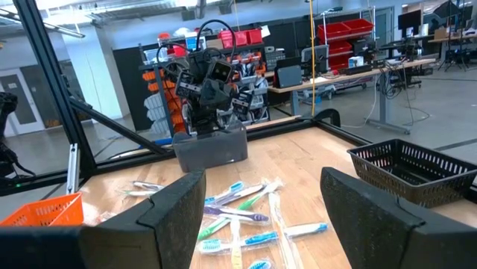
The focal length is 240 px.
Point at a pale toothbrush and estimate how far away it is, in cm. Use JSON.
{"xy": [297, 231], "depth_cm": 34.2}
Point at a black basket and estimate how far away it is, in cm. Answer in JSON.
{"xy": [414, 172], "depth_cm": 42.3}
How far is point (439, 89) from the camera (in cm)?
427.7
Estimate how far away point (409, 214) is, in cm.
6.2
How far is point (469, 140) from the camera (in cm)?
228.8
